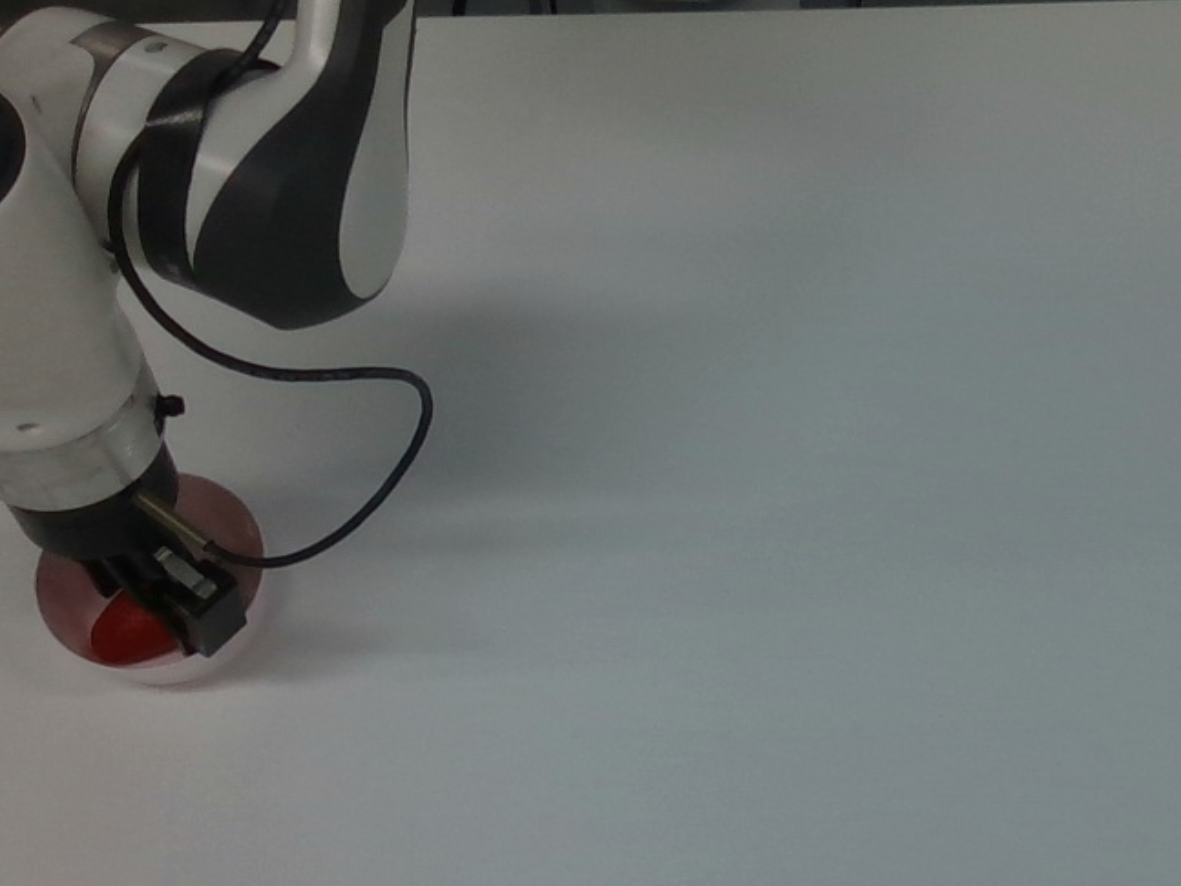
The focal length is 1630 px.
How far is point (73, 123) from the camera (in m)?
0.64
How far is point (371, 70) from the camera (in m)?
0.65
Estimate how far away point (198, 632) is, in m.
0.81
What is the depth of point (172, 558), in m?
0.79
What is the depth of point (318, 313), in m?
0.68
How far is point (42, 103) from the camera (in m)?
0.61
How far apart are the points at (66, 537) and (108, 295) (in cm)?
14.5
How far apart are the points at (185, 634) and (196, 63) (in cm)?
30.4
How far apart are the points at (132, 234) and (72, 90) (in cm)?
5.8
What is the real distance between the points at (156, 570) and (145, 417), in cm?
10.4
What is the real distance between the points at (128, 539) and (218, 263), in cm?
16.9
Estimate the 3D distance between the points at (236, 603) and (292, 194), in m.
0.26
